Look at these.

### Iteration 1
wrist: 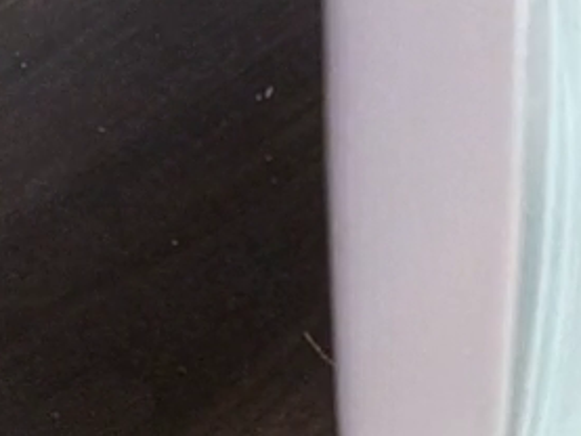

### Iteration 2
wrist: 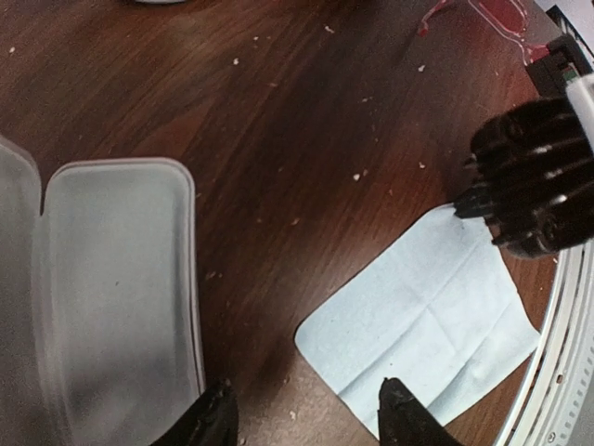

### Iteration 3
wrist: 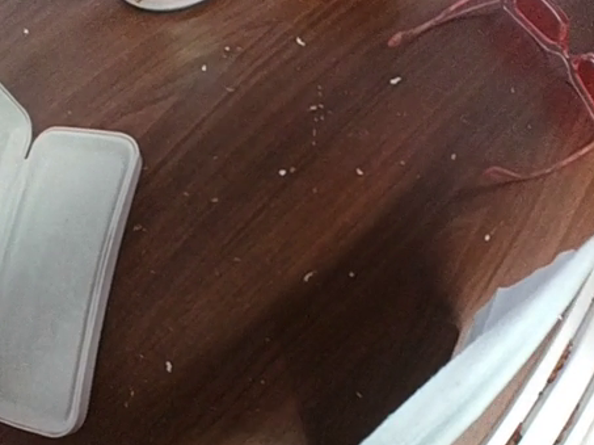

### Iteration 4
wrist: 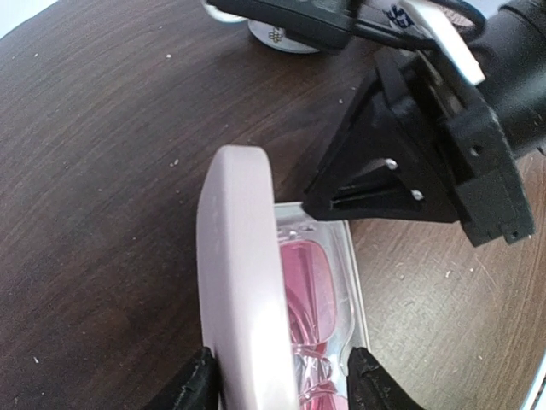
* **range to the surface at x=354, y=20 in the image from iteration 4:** 7.6 cm.
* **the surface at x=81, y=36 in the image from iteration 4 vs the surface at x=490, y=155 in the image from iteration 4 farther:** The surface at x=81, y=36 in the image from iteration 4.
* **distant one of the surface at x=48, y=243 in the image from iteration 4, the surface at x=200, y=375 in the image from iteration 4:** The surface at x=48, y=243 in the image from iteration 4.
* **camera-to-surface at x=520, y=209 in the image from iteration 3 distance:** 25.8 cm.
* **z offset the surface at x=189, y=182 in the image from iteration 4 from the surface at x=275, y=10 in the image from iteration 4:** 9.7 cm.
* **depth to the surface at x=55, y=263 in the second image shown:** 10.4 cm.
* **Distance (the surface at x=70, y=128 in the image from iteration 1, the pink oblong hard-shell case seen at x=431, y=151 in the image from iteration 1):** 19.4 cm.
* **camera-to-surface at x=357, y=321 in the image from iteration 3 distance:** 22.5 cm.
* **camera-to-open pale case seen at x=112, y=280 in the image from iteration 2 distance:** 11.6 cm.
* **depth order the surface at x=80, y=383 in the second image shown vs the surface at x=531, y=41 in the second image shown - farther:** The surface at x=531, y=41 in the second image shown.
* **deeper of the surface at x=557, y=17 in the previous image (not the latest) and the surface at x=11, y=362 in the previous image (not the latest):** The surface at x=557, y=17 in the previous image (not the latest).
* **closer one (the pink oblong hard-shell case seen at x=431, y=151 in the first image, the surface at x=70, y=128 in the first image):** The pink oblong hard-shell case seen at x=431, y=151 in the first image.
